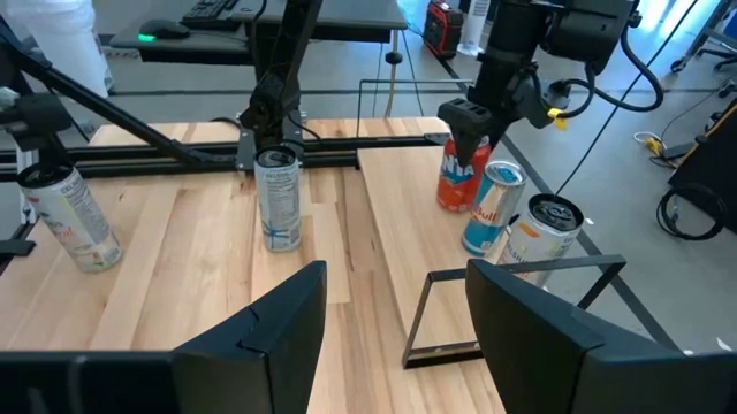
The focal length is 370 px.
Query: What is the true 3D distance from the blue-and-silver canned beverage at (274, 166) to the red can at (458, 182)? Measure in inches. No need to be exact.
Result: about 10 in
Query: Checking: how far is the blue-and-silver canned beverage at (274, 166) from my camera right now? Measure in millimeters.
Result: about 473 mm
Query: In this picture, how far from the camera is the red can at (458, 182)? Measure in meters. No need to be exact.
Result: about 0.55 m
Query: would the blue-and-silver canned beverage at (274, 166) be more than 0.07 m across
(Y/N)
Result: N
